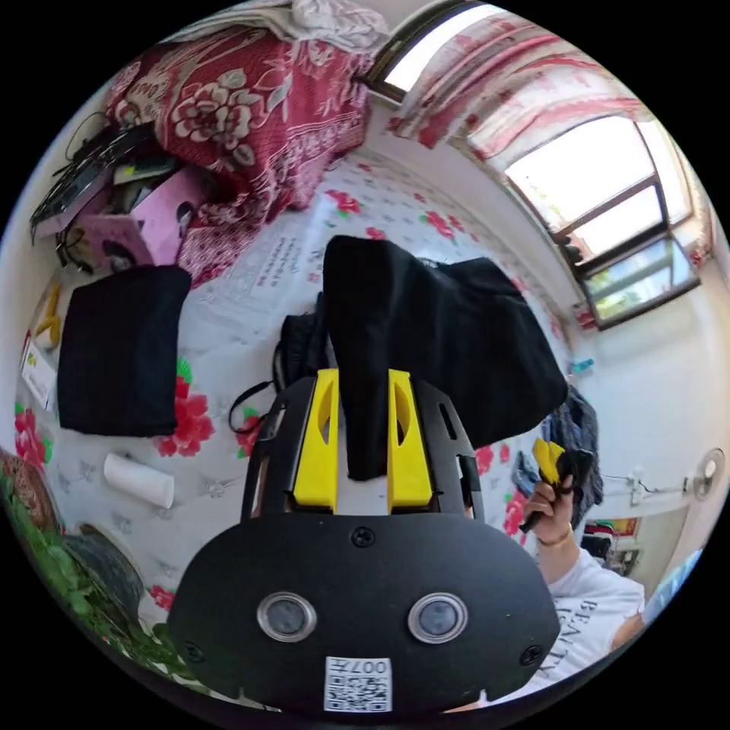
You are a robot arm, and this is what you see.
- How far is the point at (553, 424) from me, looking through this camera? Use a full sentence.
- The point at (553, 424) is at a depth of 83.5 cm.
